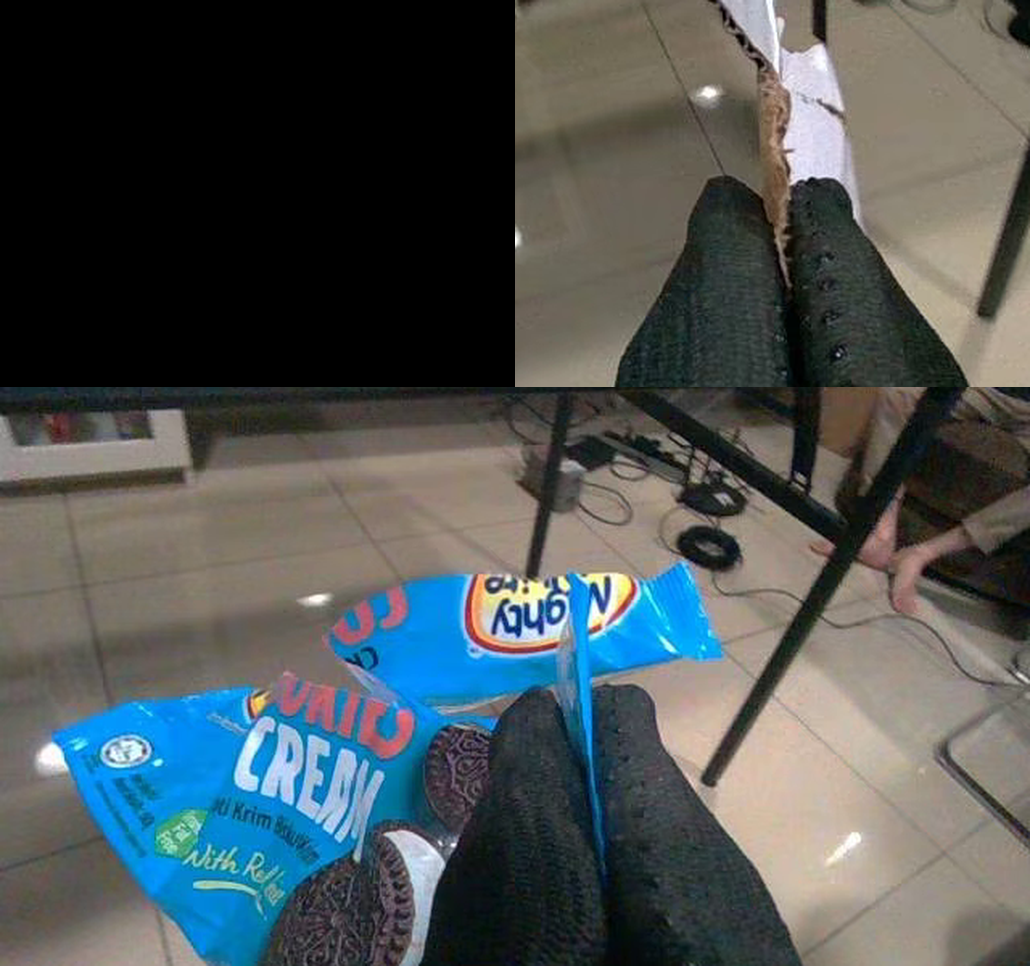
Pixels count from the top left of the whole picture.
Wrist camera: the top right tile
closest between the spot at (747, 36) and the spot at (900, 296) - the spot at (900, 296)
the spot at (707, 195) z-depth - 90 millimetres
Distance (the spot at (863, 302), the spot at (984, 292)) - 945 millimetres
estimated depth of the spot at (848, 218) - 86 millimetres
the spot at (749, 321) depth - 64 millimetres
